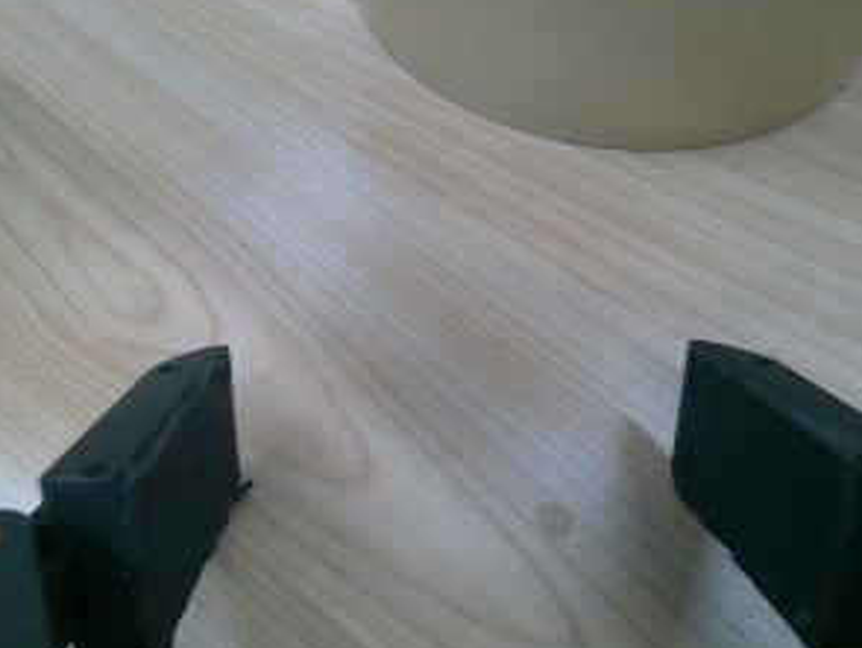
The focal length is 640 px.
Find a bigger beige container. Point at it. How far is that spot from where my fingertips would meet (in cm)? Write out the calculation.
Where the fingertips would meet: pixel (454, 373), depth: about 11.2 cm
Bigger beige container: pixel (631, 65), depth: about 12.3 cm
Ahead = object depth - fingertip depth = 12.3 - 11.2 = 1.1 cm
Right of the fingertips: about 3.5 cm
Down from the fingertips: about -5.9 cm
Distance = sqrt(ahead^2 + right^2 + down^2) = sqrt(1.1^2 + 3.5^2 + (-5.9)^2) = 6.9 cm
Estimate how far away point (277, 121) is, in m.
0.145
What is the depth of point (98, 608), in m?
0.061
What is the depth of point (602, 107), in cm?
13.2
